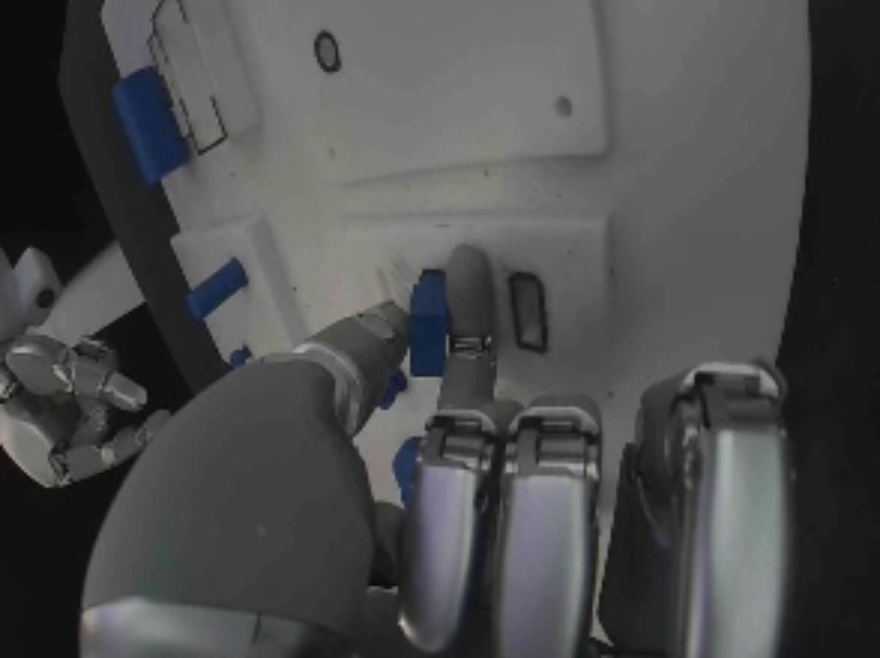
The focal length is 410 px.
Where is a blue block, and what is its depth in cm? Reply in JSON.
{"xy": [145, 106], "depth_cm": 20.8}
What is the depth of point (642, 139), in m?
0.082
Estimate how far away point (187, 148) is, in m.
0.237
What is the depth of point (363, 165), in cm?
13.9
